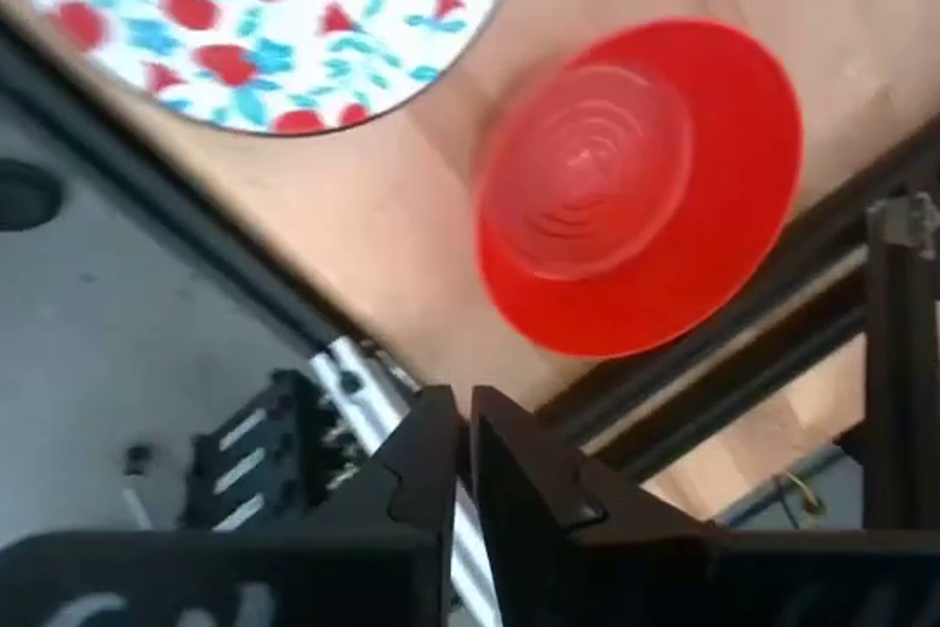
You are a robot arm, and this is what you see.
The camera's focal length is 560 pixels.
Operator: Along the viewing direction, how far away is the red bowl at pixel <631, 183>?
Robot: 9 inches
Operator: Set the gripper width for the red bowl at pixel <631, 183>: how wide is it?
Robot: 5 inches
